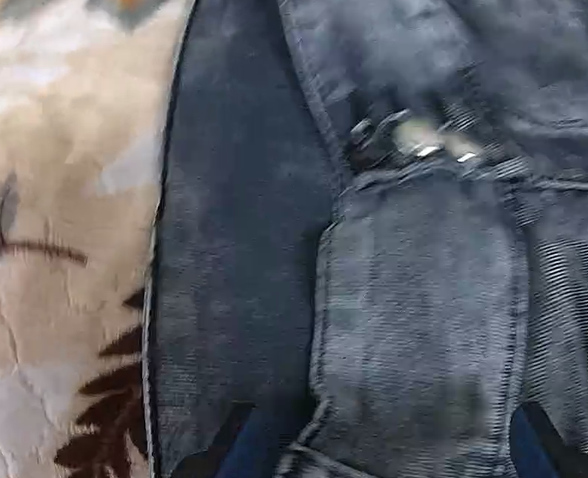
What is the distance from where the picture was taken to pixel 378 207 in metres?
0.131

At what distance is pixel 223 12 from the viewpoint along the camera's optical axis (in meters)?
0.165

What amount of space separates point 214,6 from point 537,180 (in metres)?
0.141

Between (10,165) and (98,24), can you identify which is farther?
(98,24)

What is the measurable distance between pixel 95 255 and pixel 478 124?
137mm

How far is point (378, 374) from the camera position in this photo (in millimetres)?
119

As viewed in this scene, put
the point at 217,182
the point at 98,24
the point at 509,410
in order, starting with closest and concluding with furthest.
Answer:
1. the point at 509,410
2. the point at 217,182
3. the point at 98,24

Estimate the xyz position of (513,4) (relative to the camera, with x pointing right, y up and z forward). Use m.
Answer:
(0.088, 0.106, 0.163)

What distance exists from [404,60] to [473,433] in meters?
0.125

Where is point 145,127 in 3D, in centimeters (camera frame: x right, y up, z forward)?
(-5.6, 4.1, 15.9)

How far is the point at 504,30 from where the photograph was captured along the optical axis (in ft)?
0.524

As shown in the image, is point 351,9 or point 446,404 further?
point 351,9

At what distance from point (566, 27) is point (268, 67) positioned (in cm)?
13.2

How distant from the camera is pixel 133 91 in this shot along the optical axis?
16.5cm

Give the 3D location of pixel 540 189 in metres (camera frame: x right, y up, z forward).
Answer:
(0.085, 0.019, 0.142)

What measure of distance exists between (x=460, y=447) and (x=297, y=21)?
0.492 ft

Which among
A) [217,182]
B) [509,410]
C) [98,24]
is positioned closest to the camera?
[509,410]

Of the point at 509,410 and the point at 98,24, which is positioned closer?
the point at 509,410

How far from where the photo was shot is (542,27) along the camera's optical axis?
16.1 centimetres

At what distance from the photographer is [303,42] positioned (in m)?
0.151

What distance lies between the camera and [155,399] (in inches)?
4.83

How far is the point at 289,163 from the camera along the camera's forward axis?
0.479 feet

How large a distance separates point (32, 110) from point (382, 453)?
18.1 cm
